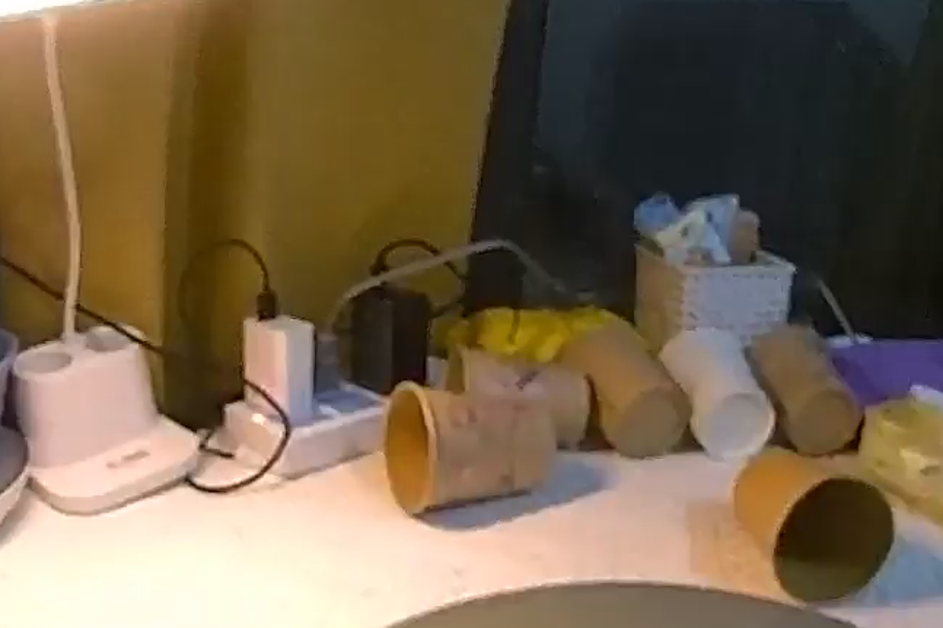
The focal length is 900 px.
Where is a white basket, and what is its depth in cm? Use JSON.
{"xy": [744, 296], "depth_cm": 65.6}
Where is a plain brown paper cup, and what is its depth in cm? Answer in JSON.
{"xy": [639, 408], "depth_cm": 58.0}
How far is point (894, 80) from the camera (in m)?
1.028
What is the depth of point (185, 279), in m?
0.532
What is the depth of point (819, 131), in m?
0.953
